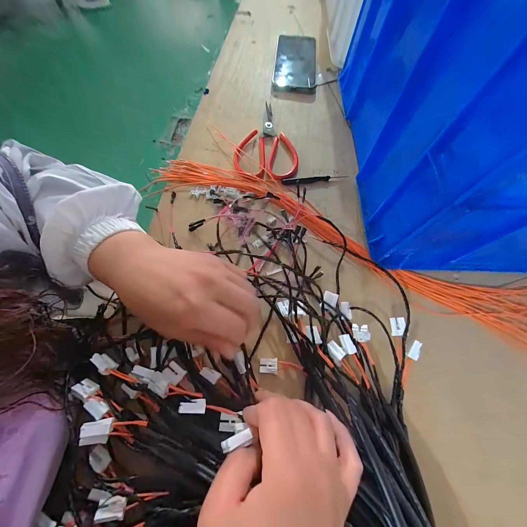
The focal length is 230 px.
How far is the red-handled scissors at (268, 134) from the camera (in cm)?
34.3
